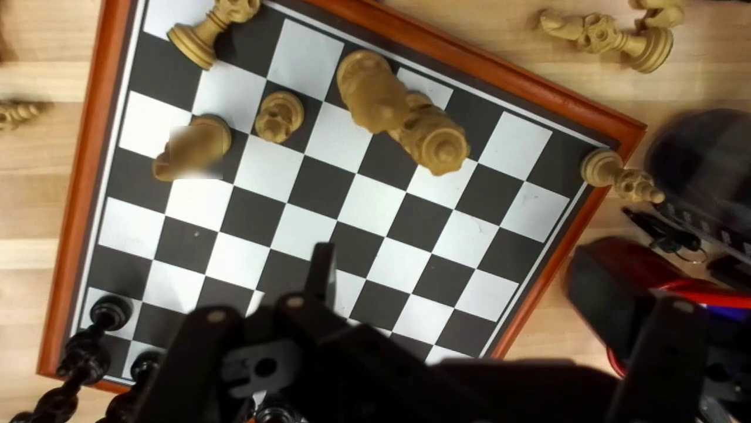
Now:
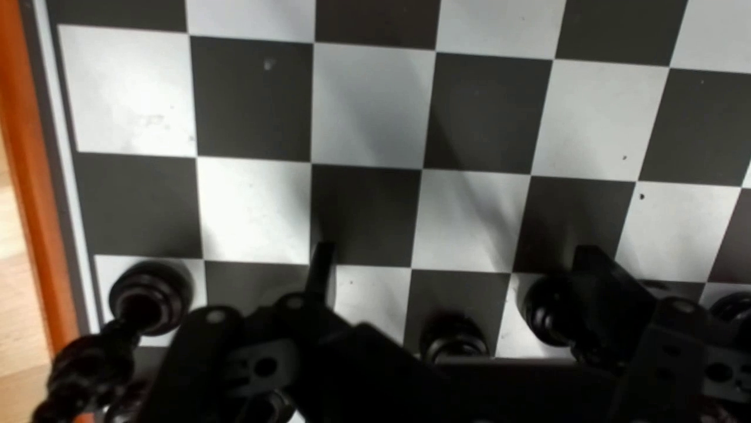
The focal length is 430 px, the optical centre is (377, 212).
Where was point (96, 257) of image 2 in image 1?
[89, 287]
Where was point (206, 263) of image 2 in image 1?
[143, 304]
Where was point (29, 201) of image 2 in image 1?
[64, 255]
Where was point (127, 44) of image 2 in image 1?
[137, 211]
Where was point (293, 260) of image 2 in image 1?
[186, 312]
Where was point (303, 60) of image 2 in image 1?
[213, 237]
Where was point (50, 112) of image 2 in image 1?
[91, 226]
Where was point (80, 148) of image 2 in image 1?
[99, 242]
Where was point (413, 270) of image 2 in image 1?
hidden
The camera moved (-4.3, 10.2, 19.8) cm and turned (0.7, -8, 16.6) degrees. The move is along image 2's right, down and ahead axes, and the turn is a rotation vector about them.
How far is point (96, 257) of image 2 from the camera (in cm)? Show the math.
Match in image 1: (89, 287)
Lens distortion: small
Without the rotation = (89, 287) rotated by (-0.7, 8, -16.6) degrees = (198, 352)
Shift in x = 198 - 96 = 102 px
Pixels from centre = 198 - 377 = -179 px
Depth = (focal length × move right - pixels from centre × move ahead) / shift = (430 × (-4.3) - (-179) × 19.8) / 102 = (-1849 - (-3544.2)) / 102 = 1695.2 / 102 = 16.6 cm
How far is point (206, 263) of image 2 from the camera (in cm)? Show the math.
Match in image 1: (143, 304)
Lens distortion: small
Without the rotation = (143, 304) rotated by (-0.7, 8, -16.6) degrees = (248, 355)
Shift in y = 355 - 263 = 92 px
Pixels from centre = 355 - 212 = 143 px
Depth = (focal length × move down - pixels from centre × move ahead) / shift = (430 × 10.2 - 143 × 19.8) / 92 = (4386 - 2831.4) / 92 = 1554.6 / 92 = 16.9 cm
